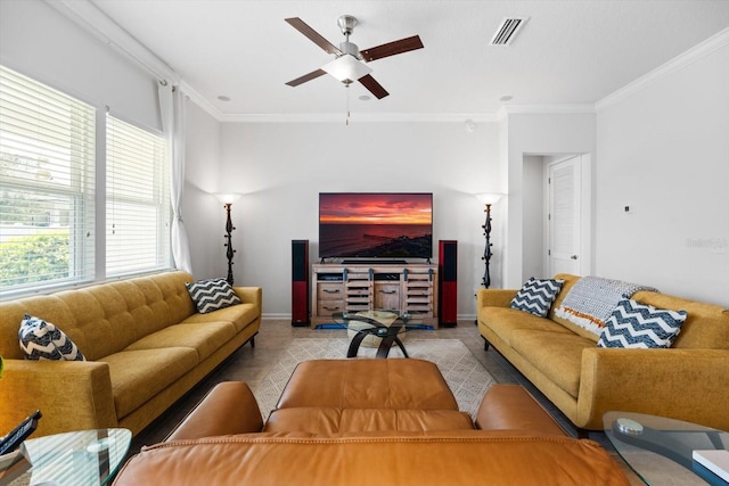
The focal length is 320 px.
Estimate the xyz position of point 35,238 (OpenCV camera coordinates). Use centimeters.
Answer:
(-225, -3, 221)

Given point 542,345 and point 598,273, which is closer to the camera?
point 542,345

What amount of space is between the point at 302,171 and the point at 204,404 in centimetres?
389

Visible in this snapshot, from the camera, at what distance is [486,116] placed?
4.59 m

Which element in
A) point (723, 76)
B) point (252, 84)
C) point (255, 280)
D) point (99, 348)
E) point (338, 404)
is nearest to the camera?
point (338, 404)

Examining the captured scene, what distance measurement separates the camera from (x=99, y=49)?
265 centimetres

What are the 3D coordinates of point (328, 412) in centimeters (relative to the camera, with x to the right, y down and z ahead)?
(-15, 72, 137)

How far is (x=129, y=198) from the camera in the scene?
307 centimetres

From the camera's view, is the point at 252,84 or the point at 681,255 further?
the point at 252,84

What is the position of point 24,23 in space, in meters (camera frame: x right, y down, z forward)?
(-2.19, -1.42, 2.09)

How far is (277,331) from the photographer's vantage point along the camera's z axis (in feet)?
13.5

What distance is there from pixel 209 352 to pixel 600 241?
457 cm

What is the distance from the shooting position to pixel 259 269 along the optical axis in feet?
15.4

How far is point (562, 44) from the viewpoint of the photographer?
9.32 ft

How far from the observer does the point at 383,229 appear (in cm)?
453

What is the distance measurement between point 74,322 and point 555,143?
5.17 metres

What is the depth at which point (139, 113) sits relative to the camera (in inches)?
123

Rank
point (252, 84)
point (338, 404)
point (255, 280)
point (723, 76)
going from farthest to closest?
point (255, 280)
point (252, 84)
point (723, 76)
point (338, 404)

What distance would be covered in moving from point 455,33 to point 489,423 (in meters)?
2.86

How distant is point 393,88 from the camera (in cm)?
375

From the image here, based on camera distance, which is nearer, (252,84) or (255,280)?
(252,84)

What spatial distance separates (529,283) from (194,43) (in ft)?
13.0

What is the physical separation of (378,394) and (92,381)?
1338 millimetres
